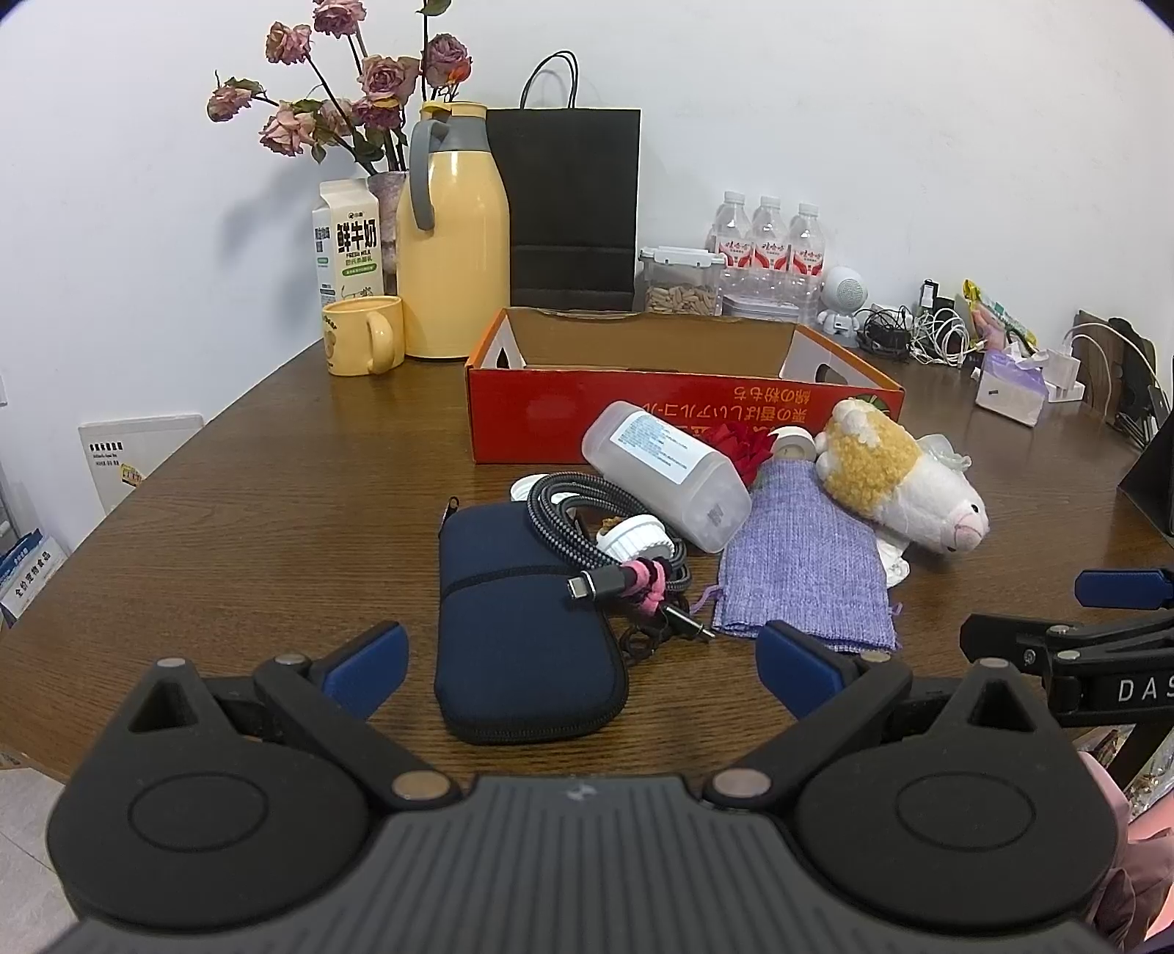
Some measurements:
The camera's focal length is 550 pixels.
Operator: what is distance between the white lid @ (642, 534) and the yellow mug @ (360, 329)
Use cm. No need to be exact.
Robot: Roughly 44 centimetres in a straight line.
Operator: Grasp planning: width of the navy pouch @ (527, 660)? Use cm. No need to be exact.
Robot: Maybe 7 centimetres.
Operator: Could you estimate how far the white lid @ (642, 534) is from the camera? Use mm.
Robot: That's 251 millimetres.
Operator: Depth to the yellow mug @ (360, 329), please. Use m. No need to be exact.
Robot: Approximately 0.54 metres.
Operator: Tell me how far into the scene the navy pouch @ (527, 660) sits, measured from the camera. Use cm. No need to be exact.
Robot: 19 centimetres, roughly.
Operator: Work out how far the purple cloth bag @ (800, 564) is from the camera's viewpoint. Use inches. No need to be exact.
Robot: Close to 10 inches.
